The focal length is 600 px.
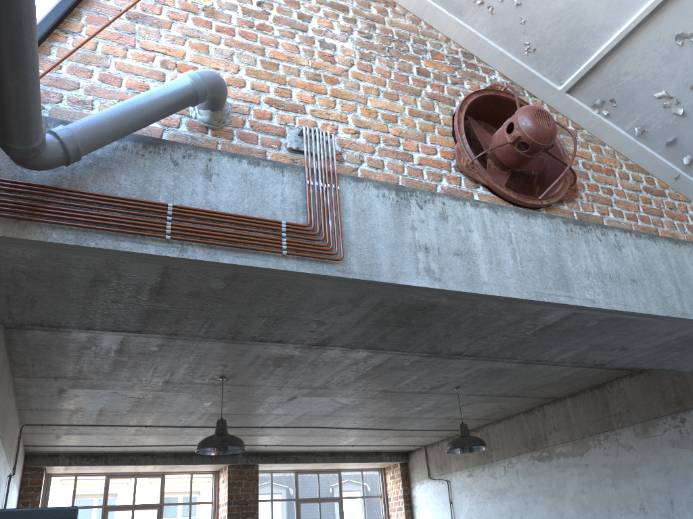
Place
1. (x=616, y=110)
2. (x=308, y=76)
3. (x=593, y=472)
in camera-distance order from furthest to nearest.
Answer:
(x=593, y=472) → (x=616, y=110) → (x=308, y=76)

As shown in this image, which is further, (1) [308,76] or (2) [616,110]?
(2) [616,110]

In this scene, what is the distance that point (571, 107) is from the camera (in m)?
4.75

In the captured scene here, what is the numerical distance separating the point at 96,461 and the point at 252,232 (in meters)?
8.27

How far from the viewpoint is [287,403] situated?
7602mm

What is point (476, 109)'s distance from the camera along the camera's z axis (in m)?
4.62

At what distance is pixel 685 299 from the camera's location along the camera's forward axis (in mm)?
4267

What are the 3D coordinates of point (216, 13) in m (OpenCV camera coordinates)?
(-0.81, -1.55, 3.77)

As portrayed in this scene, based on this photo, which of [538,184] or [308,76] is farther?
[538,184]

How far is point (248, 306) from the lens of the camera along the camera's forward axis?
11.2 feet

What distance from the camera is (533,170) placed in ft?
15.0

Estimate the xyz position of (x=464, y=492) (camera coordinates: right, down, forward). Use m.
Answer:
(2.00, 3.96, 10.15)

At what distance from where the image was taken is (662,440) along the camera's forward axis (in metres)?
6.91

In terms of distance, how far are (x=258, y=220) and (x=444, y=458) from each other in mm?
8870

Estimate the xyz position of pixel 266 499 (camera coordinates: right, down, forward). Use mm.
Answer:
(-1504, 4539, 11354)

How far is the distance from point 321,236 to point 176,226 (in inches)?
29.9

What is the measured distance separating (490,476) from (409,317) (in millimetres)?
6873

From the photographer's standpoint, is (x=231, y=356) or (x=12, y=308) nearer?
(x=12, y=308)

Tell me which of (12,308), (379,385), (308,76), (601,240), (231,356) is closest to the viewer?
(12,308)

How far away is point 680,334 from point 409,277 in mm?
2494

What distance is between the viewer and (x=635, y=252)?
168 inches

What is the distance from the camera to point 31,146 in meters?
2.36

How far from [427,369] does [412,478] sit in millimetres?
5956
